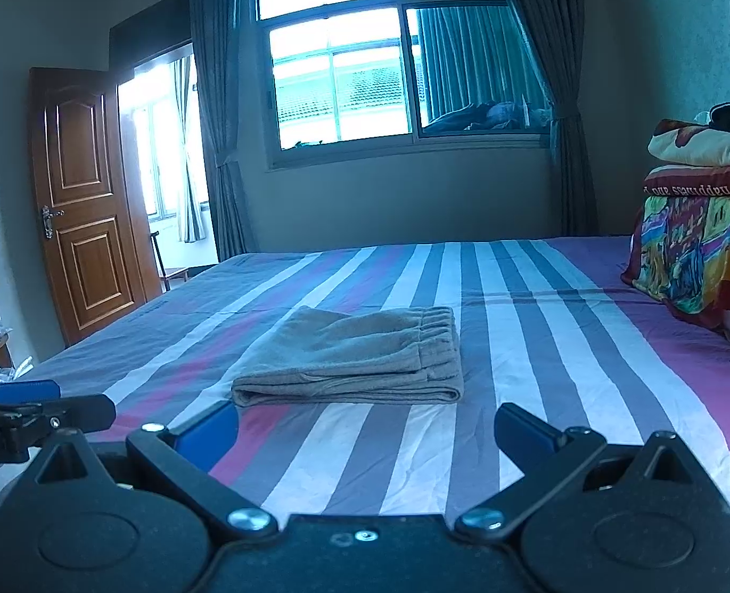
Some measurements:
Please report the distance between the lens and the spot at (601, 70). 1638 millimeters.
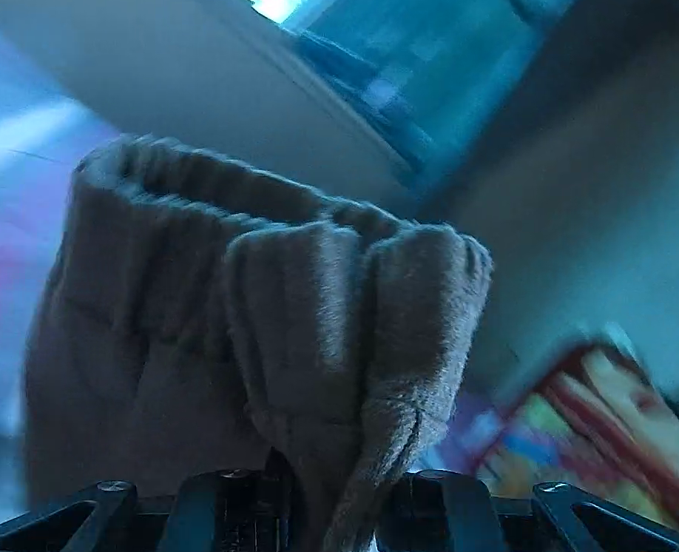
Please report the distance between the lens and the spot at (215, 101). 1786 millimeters.
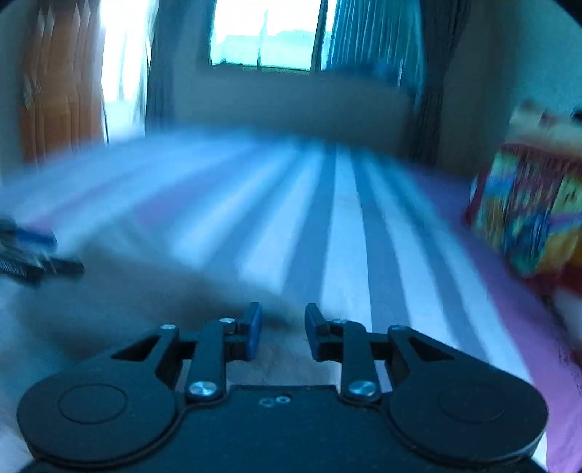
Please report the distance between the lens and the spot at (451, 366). 60 millimeters.
